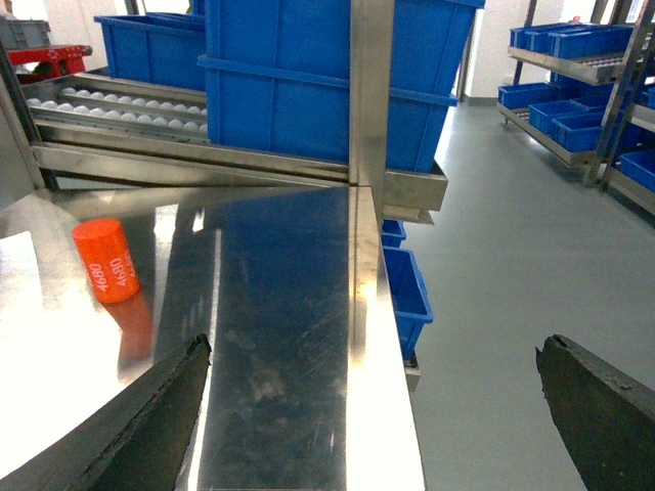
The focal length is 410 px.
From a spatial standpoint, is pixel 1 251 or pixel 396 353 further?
pixel 1 251

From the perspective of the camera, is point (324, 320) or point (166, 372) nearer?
point (166, 372)

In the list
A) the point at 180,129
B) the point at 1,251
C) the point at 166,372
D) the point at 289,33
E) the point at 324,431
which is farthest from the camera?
the point at 180,129

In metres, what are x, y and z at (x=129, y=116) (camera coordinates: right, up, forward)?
(-0.485, 0.328, 0.958)

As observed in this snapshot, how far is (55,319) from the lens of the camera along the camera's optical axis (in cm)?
42.9

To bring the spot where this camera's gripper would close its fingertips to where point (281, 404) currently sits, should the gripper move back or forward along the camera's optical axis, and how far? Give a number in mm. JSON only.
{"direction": "forward", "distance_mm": 233}

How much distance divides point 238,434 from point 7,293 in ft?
1.161

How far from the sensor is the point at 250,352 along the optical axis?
387 millimetres

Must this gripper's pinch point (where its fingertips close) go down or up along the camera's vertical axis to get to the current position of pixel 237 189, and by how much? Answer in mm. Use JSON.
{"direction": "up", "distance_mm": 143}

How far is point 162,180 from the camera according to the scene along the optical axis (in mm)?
771

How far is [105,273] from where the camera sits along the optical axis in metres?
0.430

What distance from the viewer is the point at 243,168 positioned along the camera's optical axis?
78.9cm

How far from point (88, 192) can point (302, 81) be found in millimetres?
438

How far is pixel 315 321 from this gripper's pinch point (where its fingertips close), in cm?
32.9

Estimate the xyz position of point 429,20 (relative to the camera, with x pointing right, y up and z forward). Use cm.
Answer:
(15.6, 39.4, 68.5)

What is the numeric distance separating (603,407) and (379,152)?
671 mm

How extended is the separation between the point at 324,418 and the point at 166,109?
3.196 feet

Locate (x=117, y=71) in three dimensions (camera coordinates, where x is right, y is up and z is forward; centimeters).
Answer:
(-62.3, 52.6, 116.0)

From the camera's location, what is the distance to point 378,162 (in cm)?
72.4

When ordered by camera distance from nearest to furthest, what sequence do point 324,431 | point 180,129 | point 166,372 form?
1. point 166,372
2. point 324,431
3. point 180,129

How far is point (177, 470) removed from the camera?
9.0 centimetres

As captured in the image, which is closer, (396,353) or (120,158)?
(396,353)

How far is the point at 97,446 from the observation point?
0.067 meters

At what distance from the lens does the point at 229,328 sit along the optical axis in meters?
0.416

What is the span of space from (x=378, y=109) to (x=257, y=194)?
0.254m

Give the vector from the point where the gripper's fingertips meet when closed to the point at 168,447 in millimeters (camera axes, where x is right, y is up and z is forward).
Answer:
(-44, -17, -17)

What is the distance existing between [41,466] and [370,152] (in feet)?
2.272
